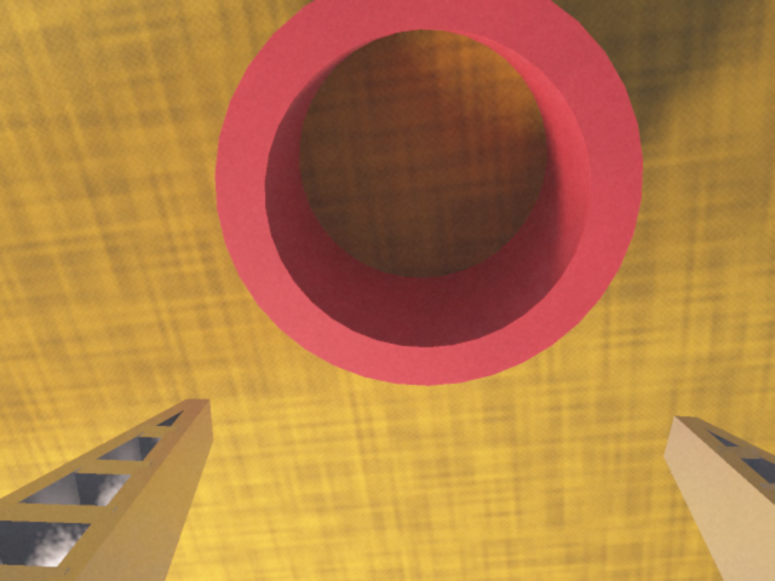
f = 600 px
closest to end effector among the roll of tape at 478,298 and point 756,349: the roll of tape at 478,298
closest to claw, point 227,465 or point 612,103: point 612,103
